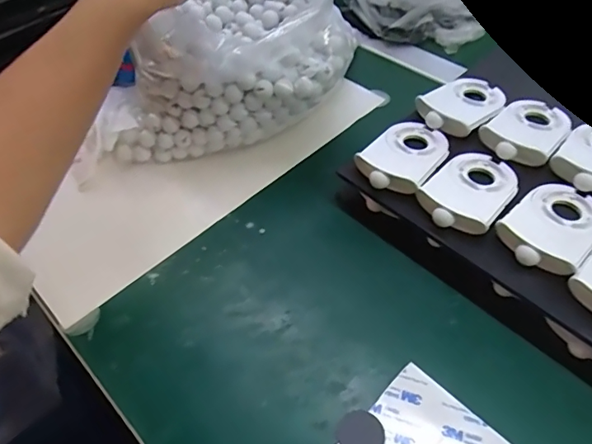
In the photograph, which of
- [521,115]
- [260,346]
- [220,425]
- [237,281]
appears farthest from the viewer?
[521,115]

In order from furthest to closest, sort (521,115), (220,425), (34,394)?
(34,394)
(521,115)
(220,425)

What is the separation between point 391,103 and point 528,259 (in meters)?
0.26

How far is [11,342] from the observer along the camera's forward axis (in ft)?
2.17

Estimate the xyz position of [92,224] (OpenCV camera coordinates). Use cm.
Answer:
(-19.3, 0.2, 45.6)

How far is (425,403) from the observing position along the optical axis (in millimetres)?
312

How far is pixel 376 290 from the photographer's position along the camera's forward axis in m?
0.37

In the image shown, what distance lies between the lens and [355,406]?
315mm

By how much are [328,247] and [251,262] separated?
0.07m

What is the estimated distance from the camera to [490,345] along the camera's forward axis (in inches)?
13.34

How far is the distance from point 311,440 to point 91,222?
290 millimetres

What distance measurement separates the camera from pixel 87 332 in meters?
0.36

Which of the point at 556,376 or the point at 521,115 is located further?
the point at 521,115

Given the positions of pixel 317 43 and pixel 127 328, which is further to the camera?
pixel 317 43

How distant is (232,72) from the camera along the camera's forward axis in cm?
40.7

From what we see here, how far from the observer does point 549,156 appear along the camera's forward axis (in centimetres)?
39.3

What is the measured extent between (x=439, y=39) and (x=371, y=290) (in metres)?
0.38

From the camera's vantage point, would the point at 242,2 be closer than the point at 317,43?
No

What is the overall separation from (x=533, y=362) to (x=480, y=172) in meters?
0.15

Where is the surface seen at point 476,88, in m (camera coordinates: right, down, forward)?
(0.176, -0.130, 0.467)

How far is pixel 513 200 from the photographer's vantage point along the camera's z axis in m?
0.37

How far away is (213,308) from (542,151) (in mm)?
294

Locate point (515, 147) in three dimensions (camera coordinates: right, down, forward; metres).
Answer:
(0.182, -0.062, 0.398)
